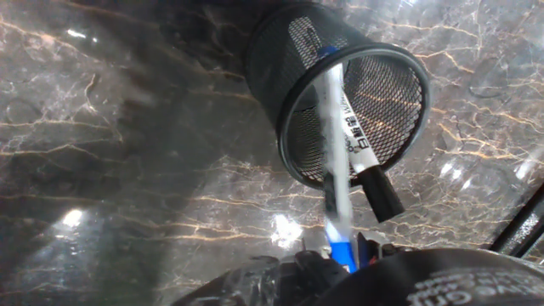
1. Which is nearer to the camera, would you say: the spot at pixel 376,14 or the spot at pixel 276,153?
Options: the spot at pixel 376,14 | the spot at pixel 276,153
the spot at pixel 376,14
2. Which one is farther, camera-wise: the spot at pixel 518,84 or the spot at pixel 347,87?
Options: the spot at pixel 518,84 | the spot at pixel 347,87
the spot at pixel 518,84
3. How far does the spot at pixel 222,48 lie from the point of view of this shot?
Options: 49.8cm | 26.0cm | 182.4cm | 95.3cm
26.0cm
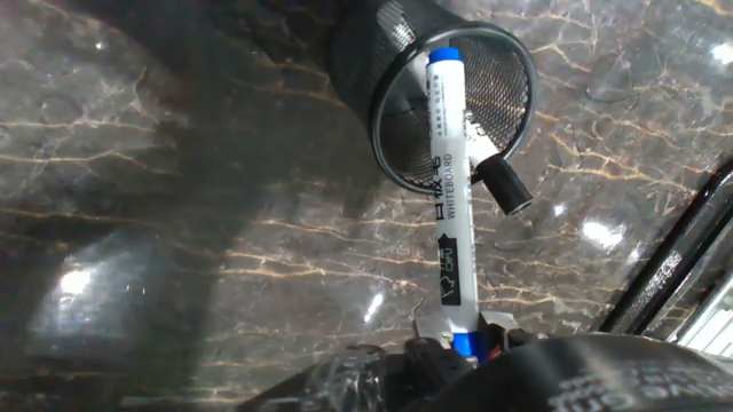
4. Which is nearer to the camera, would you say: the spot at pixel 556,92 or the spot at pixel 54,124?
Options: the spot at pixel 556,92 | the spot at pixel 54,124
the spot at pixel 54,124
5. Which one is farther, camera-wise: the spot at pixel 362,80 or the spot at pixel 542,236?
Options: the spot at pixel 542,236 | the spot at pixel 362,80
the spot at pixel 542,236
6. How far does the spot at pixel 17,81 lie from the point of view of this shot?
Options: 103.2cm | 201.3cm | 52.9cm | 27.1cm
27.1cm
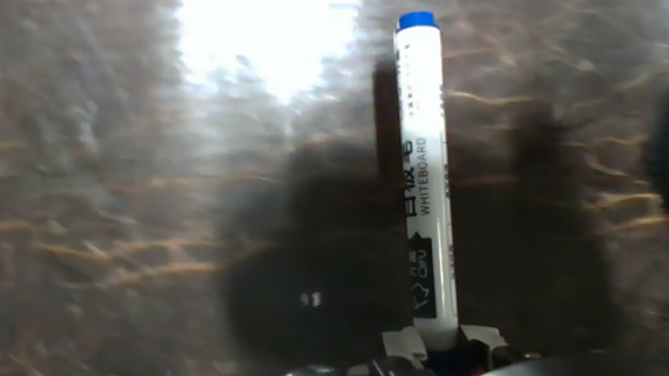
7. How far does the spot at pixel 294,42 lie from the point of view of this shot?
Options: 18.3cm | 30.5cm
30.5cm
